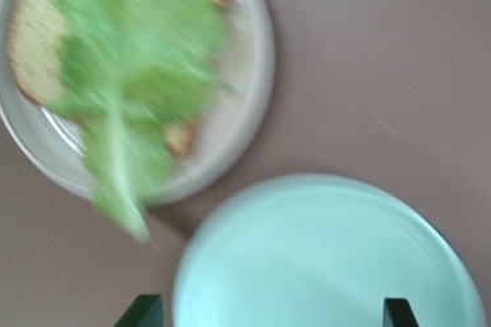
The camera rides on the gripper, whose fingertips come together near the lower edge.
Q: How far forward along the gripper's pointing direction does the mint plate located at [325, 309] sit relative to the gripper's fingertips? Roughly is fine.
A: 7 inches.
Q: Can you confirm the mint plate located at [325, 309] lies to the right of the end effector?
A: Yes.
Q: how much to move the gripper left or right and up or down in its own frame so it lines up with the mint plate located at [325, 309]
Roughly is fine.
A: Right: 1 inch / down: 3 inches.
